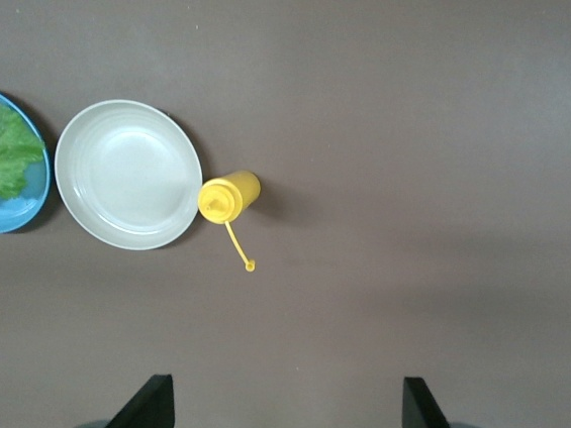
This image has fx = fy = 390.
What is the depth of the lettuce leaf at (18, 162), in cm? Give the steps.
Physical size ≈ 10.6 cm
Edges: (18, 114), (18, 196)
Size in pixels = 196 − 114 = 82 px
Depth = focal length × physical size / size in pixels = 390 × 10.6 / 82 = 50.4 cm
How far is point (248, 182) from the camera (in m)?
0.480
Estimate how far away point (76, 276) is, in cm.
58.7
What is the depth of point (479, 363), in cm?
61.3
